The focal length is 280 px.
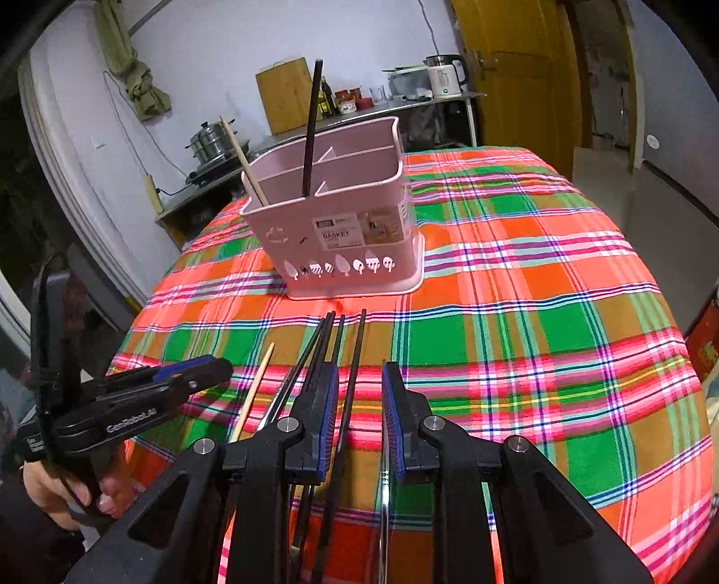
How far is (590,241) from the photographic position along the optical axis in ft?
0.695

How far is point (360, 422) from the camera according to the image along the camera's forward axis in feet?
0.594

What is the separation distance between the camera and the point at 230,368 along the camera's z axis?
204mm

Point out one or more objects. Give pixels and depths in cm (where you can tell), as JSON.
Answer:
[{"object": "silver utensil", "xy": [384, 494], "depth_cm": 14.1}, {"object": "yellow door", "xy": [516, 67]}, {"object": "wooden chopstick", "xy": [253, 388], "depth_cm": 22.3}, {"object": "plaid tablecloth", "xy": [539, 314], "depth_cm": 18.9}, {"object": "pink utensil basket", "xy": [341, 224], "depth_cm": 21.4}]

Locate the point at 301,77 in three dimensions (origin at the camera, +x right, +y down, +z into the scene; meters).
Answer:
(-0.317, -1.276, 1.172)

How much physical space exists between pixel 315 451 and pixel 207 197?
64.73 inches

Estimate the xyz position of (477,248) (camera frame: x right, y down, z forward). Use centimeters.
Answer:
(12.3, -5.4, 26.2)

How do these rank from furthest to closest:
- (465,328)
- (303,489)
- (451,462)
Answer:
1. (465,328)
2. (303,489)
3. (451,462)

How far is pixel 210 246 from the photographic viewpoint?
45.4cm

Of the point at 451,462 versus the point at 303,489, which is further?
the point at 303,489

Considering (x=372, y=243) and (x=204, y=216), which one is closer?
(x=372, y=243)

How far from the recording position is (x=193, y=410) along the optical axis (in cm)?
22.4

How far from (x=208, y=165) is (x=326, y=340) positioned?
1.355 metres

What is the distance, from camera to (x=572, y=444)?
118mm

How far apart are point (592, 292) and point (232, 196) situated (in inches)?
60.25

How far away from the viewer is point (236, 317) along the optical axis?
0.297 meters

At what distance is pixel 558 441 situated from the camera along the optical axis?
124mm

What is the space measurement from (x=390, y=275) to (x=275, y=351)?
0.127 metres
